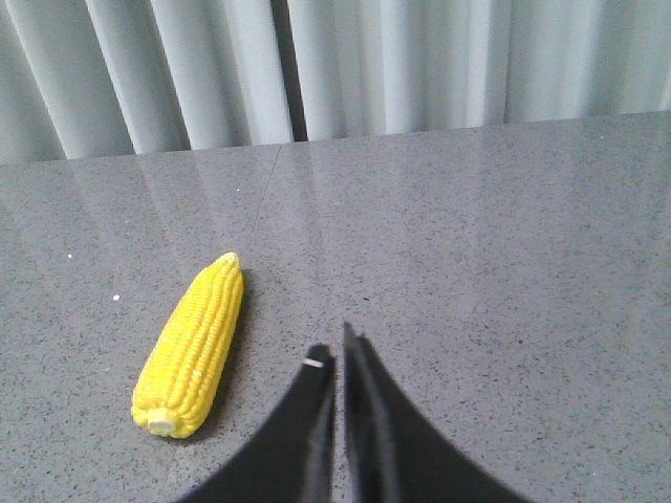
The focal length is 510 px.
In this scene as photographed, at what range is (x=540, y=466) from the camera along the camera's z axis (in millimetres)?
300

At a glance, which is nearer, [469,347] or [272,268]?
[469,347]

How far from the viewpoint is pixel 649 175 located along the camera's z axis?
0.563 metres

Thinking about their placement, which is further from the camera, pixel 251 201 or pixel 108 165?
pixel 108 165

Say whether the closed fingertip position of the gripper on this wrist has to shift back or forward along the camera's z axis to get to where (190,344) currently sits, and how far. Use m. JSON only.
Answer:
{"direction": "forward", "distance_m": 0.234}

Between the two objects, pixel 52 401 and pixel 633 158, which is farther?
pixel 633 158

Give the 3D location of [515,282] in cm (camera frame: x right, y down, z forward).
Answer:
(15.5, 3.6, 43.8)

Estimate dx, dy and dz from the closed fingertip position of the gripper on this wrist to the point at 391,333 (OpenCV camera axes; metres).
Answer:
(0.043, 0.042, 0.286)

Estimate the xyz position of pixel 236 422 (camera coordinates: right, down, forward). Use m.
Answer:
(-0.064, 0.123, 0.348)

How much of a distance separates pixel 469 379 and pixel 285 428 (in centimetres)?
30.4

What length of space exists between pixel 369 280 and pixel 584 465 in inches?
8.59

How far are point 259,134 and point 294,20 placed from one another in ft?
0.564

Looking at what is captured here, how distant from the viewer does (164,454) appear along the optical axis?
0.334 meters

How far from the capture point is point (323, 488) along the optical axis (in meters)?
0.066

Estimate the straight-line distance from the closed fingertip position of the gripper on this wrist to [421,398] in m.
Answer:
0.250

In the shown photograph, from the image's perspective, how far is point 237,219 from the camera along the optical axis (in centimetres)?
58.0

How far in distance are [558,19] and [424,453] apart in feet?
2.368

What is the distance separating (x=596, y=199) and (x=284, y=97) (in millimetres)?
423

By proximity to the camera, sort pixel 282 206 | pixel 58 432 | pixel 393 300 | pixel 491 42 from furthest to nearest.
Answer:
1. pixel 491 42
2. pixel 282 206
3. pixel 393 300
4. pixel 58 432

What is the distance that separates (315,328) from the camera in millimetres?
417

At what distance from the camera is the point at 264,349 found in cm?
40.4

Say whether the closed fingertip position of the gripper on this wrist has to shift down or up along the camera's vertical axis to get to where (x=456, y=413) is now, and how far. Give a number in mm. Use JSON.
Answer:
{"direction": "down", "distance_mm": 81}

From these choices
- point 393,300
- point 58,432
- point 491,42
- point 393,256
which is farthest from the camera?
point 491,42

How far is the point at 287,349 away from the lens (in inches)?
15.78

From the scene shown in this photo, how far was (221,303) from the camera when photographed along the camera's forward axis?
0.394 metres

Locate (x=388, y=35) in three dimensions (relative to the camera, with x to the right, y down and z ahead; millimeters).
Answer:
(73, -266, 676)

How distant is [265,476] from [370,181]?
1.865 ft
